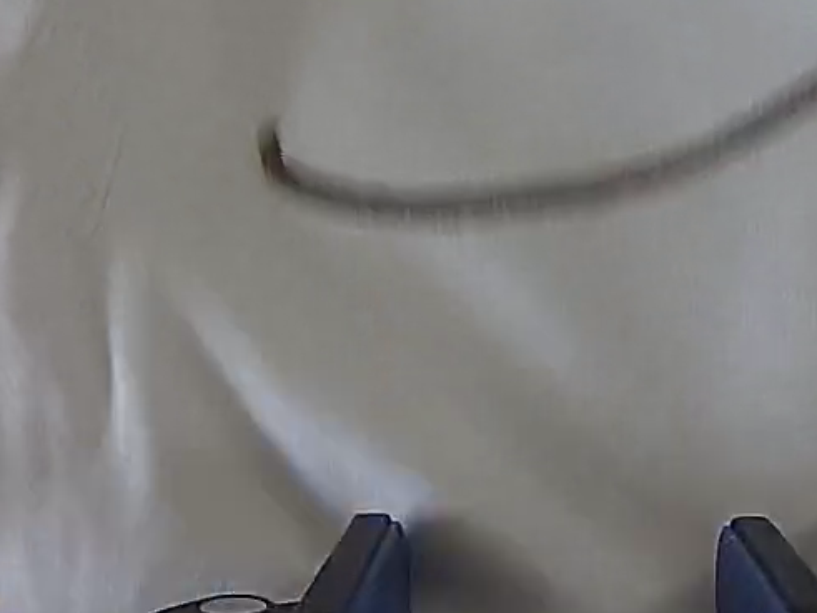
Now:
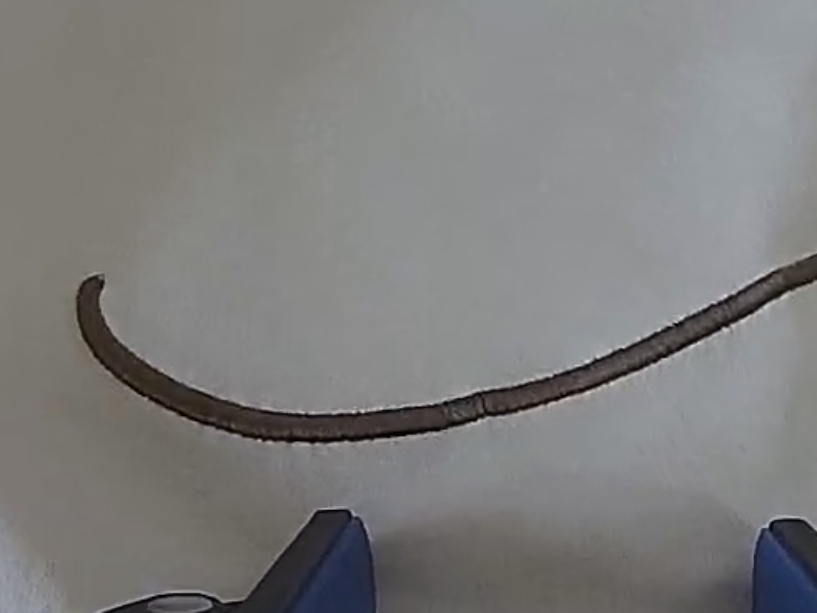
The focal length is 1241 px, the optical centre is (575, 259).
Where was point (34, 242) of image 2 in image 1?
[216, 109]
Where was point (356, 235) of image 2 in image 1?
[498, 66]
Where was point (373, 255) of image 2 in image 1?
[514, 80]
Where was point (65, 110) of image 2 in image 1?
[229, 3]
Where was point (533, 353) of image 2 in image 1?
[662, 141]
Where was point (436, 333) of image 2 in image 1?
[577, 135]
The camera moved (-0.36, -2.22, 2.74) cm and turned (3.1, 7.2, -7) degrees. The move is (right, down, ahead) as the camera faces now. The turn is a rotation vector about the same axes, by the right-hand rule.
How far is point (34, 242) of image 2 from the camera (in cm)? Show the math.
Match in image 1: (216, 109)
Lens distortion: too large to triangulate
Estimated depth ≈ 18.1 cm
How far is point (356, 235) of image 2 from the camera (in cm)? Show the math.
Match in image 1: (498, 66)
Lens distortion: small
Corrected for the turn = (498, 66) rotated by (-3.1, -7.2, 7) degrees = (361, 114)
Parallax in y = 114 - 235 = -121 px
Pixels from centre = 114 - 259 = -145 px
Depth = (focal length * move down - pixels from centre * move ahead) / parallax = (1241 * (-2.22) - (-145) * 2.74) / (-121) = (-2755.02 - (-397.3)) / (-121) = -2357.72 / (-121) = 19.5 cm
